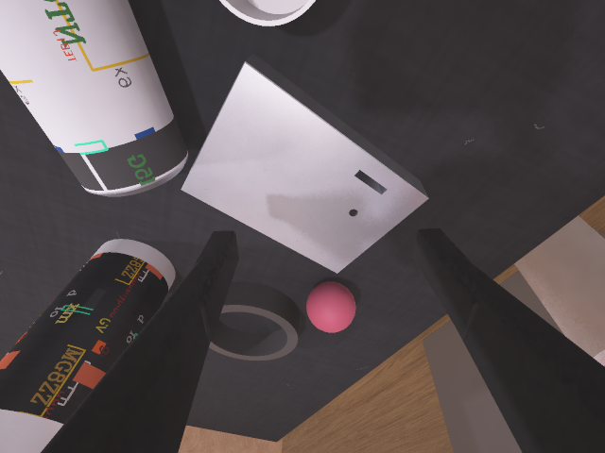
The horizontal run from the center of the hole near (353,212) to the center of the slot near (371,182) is 22mm.
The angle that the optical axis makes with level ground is 50°.
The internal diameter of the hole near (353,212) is 5mm.
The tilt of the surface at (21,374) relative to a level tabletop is 90°.
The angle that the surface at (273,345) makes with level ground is 90°.
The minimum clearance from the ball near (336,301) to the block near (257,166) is 21mm.
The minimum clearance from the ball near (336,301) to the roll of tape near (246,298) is 20mm.
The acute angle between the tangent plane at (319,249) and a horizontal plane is 0°.
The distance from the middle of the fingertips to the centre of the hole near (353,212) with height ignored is 27mm.
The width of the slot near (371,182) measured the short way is 4mm.
